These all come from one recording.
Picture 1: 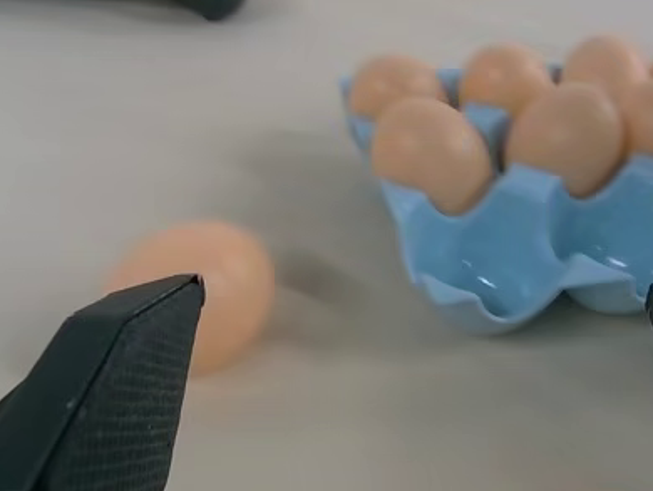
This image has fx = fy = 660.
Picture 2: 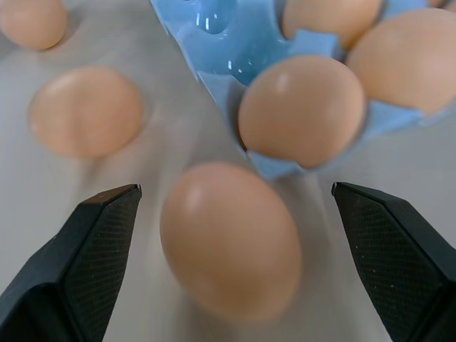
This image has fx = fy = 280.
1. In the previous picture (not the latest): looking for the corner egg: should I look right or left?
right
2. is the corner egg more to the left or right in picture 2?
right
